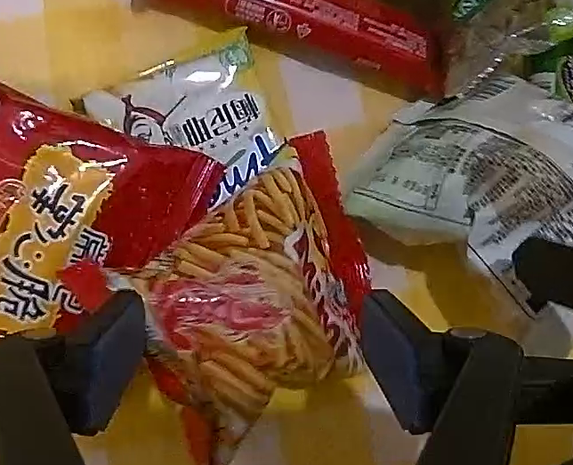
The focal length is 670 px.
Let me know the depth of pixel <378, 113>. Use a full sentence.
In camera coordinates, pixel <378, 113> has a depth of 25.2 centimeters.
9 centimeters: is pixel <27, 177> farther than that from the camera? (Y/N)
Y
Does the gap between the lens and pixel <76, 314> exceed 10 centimeters? (Y/N)
Y
Of pixel <249, 83> and pixel <122, 281>, which has the smaller depth? Use a full sentence.
Out of pixel <249, 83> and pixel <122, 281>, closest to the camera is pixel <122, 281>.
Find the distance between pixel <539, 98> and pixel <169, 116>. Use a full sentence.
The vector from pixel <539, 98> to pixel <169, 116> has a length of 13.0 centimeters.
what is distance of pixel <169, 116> to the camera
Use a full sentence.
The depth of pixel <169, 116> is 22.3 centimeters.
